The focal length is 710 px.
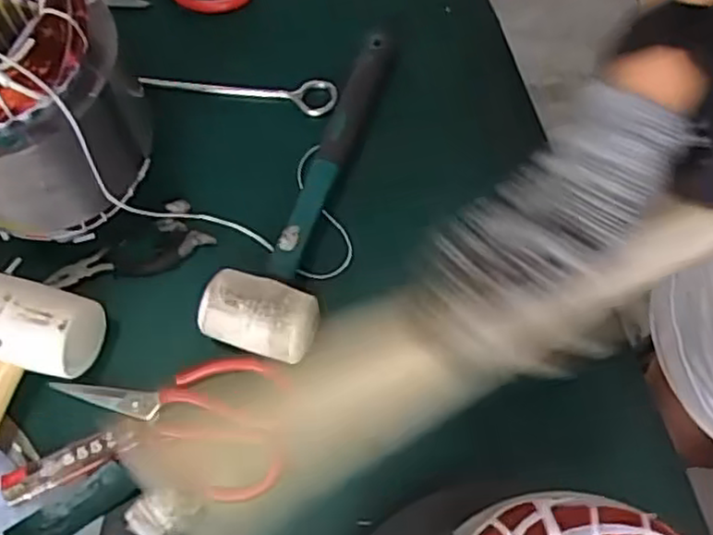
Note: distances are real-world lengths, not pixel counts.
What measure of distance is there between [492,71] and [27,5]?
1.181ft

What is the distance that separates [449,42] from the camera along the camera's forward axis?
58.7cm

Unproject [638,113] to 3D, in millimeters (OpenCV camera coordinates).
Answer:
(117, -64, 292)

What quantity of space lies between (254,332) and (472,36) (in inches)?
12.60

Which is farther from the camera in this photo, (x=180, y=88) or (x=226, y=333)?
(x=180, y=88)

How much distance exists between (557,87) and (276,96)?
3.232ft

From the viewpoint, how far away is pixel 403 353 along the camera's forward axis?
0.29 m

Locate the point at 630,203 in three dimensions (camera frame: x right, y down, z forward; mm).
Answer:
(114, -27, 293)

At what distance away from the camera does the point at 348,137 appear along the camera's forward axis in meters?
0.53

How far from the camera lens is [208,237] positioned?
0.51 metres

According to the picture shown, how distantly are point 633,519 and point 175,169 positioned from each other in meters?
0.41

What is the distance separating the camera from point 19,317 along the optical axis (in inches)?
17.21

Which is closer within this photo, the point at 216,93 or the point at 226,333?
the point at 226,333

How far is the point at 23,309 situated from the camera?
440 millimetres

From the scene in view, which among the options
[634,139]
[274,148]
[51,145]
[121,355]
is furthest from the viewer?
[274,148]

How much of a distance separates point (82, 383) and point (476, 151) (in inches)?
14.54

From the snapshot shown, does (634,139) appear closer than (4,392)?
Yes

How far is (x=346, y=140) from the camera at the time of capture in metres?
0.53

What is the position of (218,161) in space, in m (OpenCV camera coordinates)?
(-0.109, -0.084, 0.557)

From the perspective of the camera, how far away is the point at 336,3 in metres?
0.58

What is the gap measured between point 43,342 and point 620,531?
34.5cm

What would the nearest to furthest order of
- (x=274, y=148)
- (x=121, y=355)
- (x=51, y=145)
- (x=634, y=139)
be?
(x=634, y=139) → (x=51, y=145) → (x=121, y=355) → (x=274, y=148)

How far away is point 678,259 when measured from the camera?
337 mm
